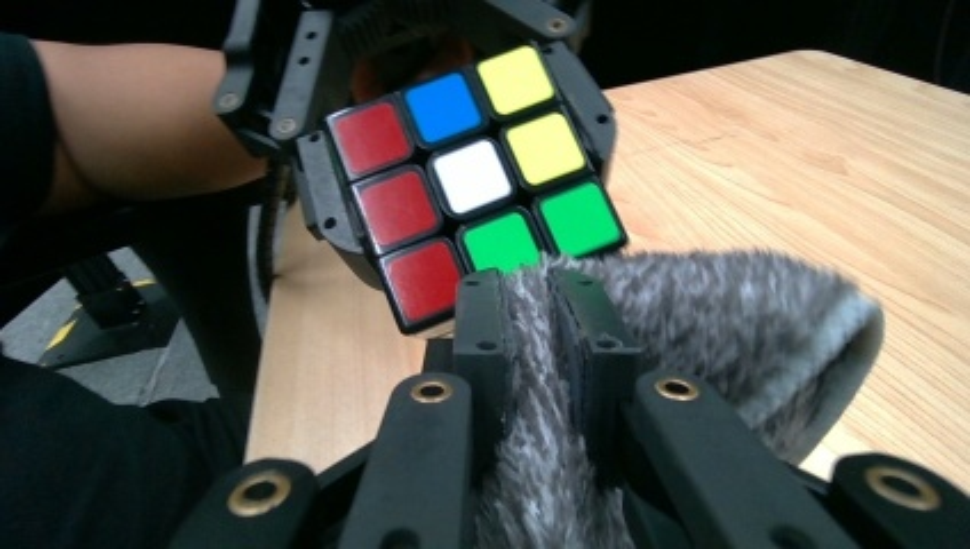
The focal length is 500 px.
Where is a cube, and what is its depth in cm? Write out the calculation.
Location: (470, 181)
Endpoints: (443, 189), (502, 164)
Apparent span = √((502 − 443)² + (189 − 164)²) = 64 px
Real span ≈ 1.6 cm
Depth = focal length × real span / apparent span = 500 × 1.6 / 64 = 12.5 cm
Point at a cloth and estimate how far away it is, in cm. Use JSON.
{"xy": [733, 319], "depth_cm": 8.1}
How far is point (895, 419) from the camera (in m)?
0.209
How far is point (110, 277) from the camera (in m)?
1.221
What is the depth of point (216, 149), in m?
0.313
